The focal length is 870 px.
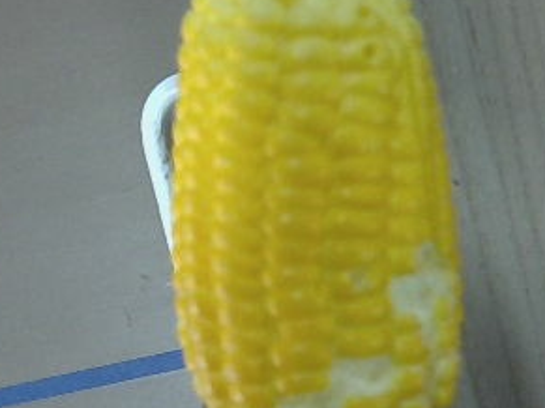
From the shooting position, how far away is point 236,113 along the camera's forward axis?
4.72 inches

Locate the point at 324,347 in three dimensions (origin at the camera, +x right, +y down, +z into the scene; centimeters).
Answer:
(0.7, 1.9, 12.0)

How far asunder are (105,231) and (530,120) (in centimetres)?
21.9

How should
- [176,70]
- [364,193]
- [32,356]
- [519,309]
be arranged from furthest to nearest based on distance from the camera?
[32,356]
[176,70]
[519,309]
[364,193]

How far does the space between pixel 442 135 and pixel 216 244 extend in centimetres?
3.7

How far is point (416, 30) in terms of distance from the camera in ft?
0.416

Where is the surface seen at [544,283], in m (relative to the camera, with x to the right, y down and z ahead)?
(0.095, 0.028, 0.312)

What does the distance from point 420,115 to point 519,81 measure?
18.5cm

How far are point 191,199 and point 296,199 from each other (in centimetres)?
1.7

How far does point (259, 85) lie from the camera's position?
0.388 ft

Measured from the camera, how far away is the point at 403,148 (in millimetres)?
121

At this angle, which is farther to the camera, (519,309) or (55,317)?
(55,317)

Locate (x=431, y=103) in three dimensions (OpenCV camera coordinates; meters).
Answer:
(0.023, -0.015, 0.127)

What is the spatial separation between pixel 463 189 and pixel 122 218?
0.186 meters

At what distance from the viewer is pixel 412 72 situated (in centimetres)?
12.3

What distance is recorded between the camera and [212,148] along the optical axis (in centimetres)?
12.3

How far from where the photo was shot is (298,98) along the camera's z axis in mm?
117

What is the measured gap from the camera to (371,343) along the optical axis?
0.398 ft

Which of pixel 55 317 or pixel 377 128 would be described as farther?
pixel 55 317

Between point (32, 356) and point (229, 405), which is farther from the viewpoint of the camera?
point (32, 356)

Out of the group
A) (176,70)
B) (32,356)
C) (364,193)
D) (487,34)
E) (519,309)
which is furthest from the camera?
(32,356)

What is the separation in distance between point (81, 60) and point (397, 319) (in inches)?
12.69

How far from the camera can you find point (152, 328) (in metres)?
0.438
